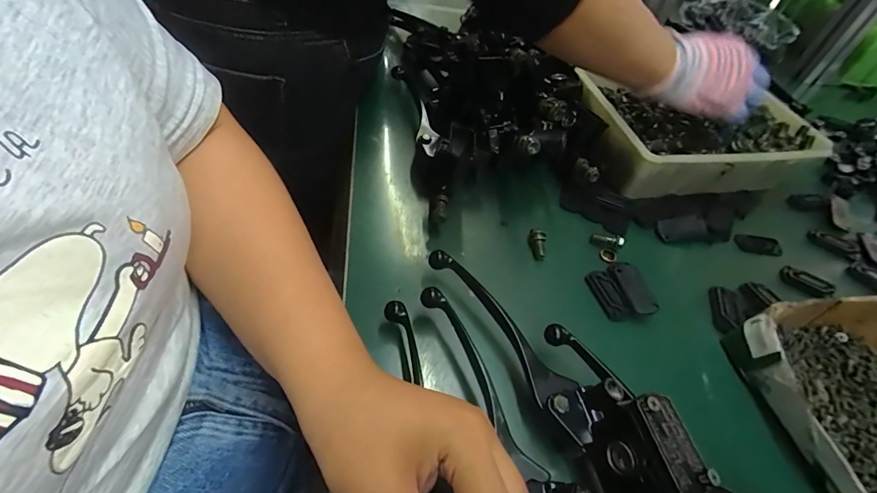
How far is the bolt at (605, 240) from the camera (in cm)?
40.8
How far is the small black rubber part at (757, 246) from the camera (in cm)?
44.2
